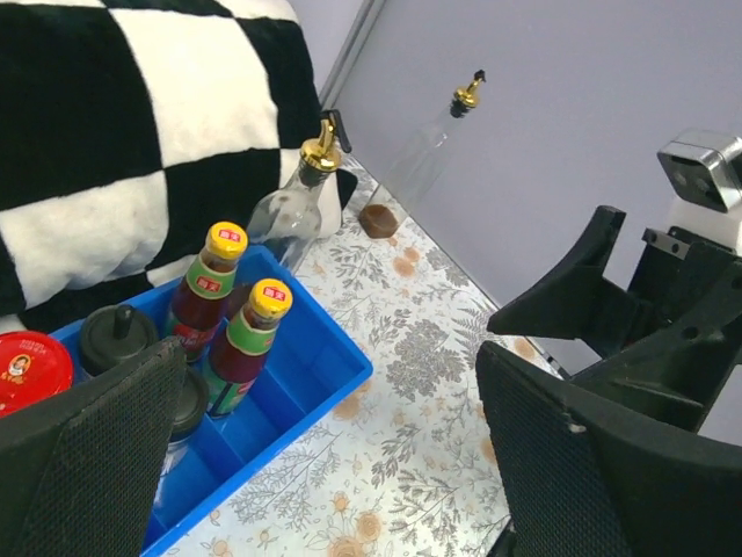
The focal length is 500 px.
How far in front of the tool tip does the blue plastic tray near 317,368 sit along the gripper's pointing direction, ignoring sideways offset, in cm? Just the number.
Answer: 22.0
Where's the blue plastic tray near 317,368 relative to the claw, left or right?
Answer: left
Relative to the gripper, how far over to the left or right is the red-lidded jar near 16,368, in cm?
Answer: 21.5 left
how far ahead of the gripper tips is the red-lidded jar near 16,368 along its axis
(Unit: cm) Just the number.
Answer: 8.8
